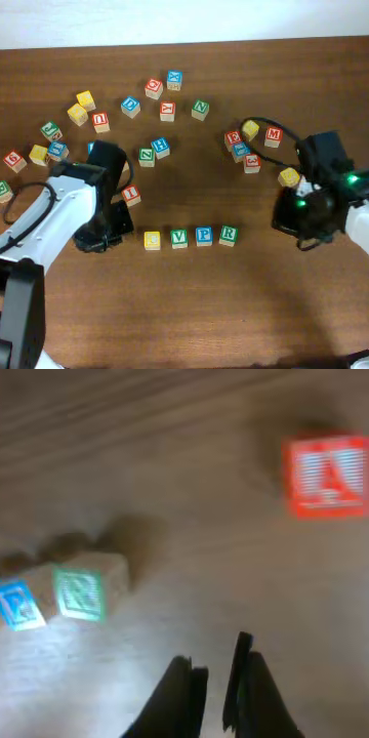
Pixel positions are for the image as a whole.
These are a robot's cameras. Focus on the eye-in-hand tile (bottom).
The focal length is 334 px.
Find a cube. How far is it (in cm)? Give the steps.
Location: (329, 475)
Endpoints: (329, 434), (331, 517)
Size in the image = sqrt((331 - 329)^2 + (517 - 434)^2) = 83 px
Physical size: about 3.3 cm
Distance from the camera = focal length * physical size / size in the image = 334 * 3.3 / 83 = 13.3 cm
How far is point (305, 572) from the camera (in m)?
0.178
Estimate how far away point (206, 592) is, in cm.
19.8
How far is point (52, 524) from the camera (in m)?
0.209
